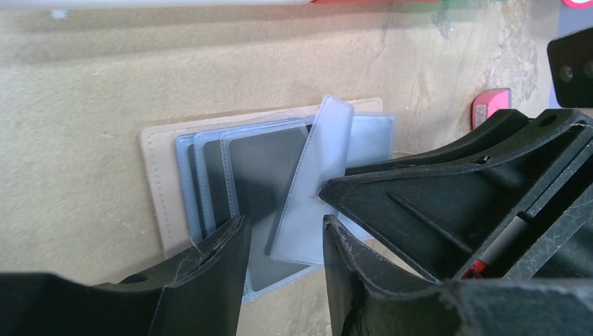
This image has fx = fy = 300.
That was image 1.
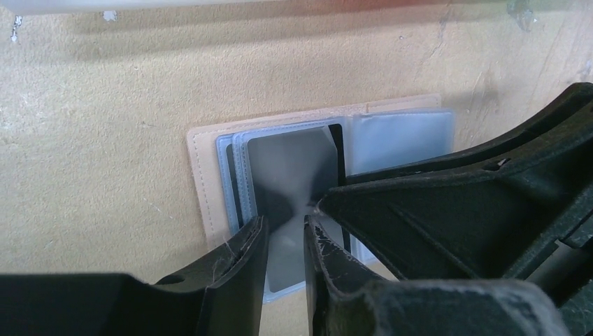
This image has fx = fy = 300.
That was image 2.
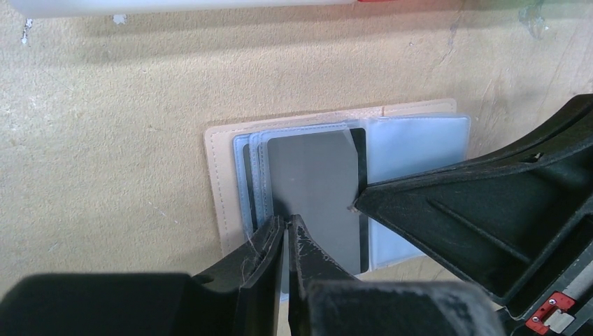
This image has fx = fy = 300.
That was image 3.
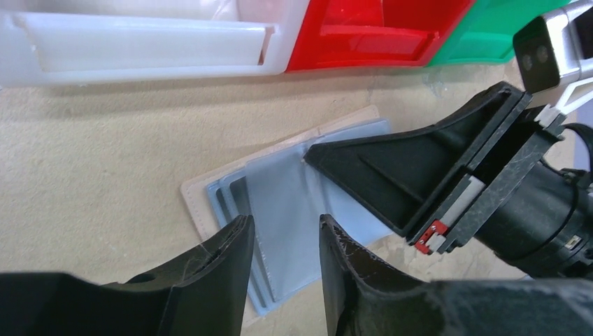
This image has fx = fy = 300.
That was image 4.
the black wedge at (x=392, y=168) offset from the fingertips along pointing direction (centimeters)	4.3
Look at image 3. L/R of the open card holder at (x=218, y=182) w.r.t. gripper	left
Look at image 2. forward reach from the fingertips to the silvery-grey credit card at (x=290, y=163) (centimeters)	2.9
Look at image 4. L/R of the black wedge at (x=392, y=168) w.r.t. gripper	right
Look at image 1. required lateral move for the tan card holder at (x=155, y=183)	left
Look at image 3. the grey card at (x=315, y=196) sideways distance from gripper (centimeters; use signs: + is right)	+1.5
